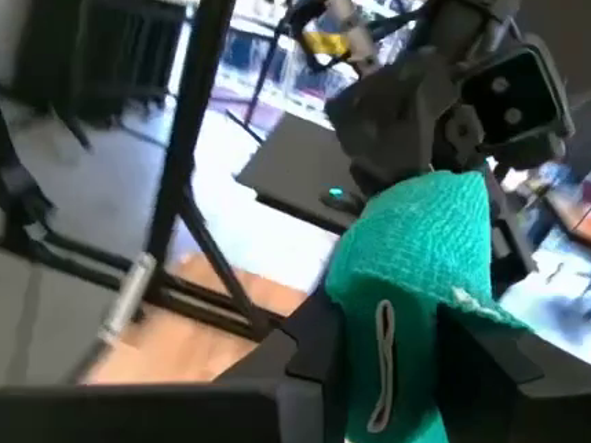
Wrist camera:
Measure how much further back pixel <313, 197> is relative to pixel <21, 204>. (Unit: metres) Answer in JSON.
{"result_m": 0.24}
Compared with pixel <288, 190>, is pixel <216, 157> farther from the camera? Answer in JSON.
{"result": true}
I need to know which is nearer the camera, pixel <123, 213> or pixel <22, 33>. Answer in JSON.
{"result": "pixel <123, 213>"}
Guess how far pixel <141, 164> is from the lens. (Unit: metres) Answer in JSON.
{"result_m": 2.53}
